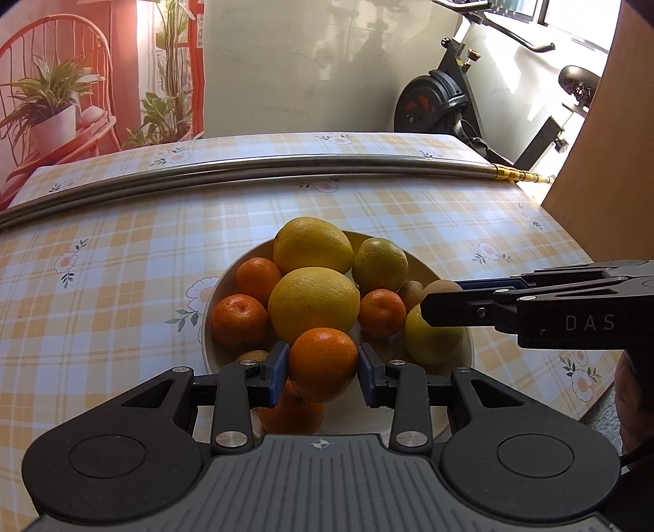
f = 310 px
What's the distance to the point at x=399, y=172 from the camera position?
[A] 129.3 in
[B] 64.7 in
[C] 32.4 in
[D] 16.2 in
D
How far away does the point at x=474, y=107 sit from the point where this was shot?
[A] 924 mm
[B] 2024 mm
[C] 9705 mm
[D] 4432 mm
A
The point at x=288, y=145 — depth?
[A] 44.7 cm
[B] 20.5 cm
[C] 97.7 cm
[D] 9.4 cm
A
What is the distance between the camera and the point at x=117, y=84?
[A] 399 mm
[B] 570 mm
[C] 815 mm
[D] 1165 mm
B
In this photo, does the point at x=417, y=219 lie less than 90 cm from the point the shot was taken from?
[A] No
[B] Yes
B
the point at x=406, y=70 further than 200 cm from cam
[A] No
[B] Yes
A
